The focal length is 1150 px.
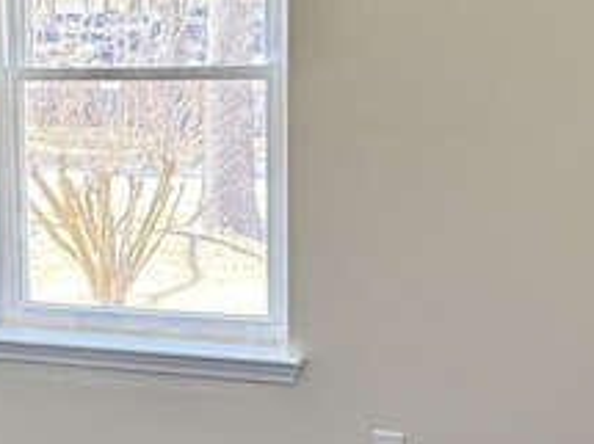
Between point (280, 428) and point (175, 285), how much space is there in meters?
0.47

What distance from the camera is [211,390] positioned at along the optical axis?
3046mm

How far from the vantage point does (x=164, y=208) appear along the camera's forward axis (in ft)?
10.1

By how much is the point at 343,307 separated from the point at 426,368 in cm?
25

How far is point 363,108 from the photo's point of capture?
9.40 feet

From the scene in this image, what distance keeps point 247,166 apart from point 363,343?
1.76 feet

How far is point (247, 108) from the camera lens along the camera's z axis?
301 centimetres

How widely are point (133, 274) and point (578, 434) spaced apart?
1174mm

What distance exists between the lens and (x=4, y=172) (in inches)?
123

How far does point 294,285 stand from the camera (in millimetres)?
2983

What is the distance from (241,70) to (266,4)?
18 cm

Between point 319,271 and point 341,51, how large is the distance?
21.8 inches

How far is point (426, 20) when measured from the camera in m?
2.80

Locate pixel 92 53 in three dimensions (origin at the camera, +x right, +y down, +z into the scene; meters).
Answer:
(-0.55, -0.46, 3.06)

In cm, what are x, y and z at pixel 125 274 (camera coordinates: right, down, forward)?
(-47, 15, 314)

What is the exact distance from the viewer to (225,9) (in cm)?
298

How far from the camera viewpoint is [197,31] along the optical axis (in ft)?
9.83

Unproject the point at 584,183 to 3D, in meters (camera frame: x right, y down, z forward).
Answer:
(0.65, -0.09, 2.81)
